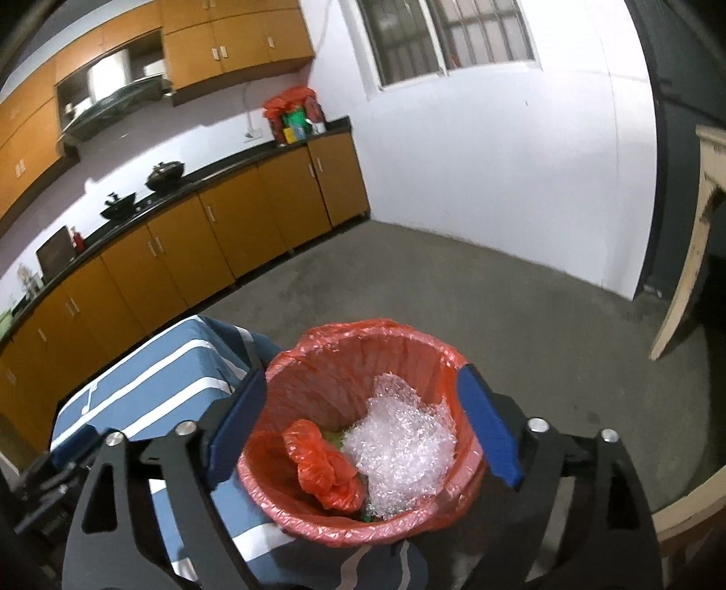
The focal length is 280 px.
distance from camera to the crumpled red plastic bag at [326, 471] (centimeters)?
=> 26.5 centimeters.
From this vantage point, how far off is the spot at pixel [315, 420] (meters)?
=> Roughly 0.370 meters from the viewpoint.
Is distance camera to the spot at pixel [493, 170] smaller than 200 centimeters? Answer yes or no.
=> Yes.
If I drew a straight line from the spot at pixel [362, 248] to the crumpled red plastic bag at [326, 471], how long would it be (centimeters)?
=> Close to 158.2 centimeters.
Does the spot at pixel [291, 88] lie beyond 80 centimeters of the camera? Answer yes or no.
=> Yes.
